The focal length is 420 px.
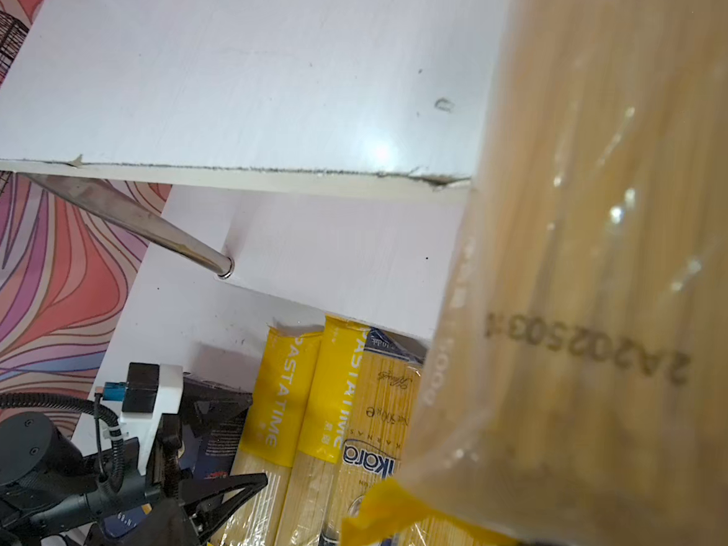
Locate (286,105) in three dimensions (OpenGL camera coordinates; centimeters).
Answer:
(-3.1, 6.1, -16.1)

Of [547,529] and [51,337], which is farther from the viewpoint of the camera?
[51,337]

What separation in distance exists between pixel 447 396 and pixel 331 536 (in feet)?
1.34

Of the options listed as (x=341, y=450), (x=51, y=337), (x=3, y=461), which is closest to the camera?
(x=3, y=461)

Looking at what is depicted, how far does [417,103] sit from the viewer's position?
0.439 feet

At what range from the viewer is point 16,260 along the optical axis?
635 millimetres

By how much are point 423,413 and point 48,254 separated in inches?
32.02

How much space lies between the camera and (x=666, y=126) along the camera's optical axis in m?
0.07

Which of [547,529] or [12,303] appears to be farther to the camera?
[12,303]

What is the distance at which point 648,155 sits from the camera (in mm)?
68

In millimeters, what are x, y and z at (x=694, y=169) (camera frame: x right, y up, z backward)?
(48, 14, -65)

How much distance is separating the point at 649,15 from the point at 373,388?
0.40 meters

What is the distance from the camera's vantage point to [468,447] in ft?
0.22

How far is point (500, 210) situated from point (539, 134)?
0.01 m

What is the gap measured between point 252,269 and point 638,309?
0.51 metres

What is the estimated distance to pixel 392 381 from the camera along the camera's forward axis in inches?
17.32

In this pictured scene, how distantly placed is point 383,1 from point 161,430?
0.39 metres

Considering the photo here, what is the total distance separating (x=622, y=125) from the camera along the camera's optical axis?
7.1cm

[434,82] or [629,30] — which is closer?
[629,30]

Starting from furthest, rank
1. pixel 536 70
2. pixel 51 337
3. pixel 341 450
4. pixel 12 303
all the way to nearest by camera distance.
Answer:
pixel 51 337, pixel 12 303, pixel 341 450, pixel 536 70

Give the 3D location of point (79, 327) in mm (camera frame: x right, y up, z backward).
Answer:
(-527, -95, -731)

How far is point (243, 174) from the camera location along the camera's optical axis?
163 millimetres

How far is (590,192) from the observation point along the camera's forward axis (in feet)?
0.23
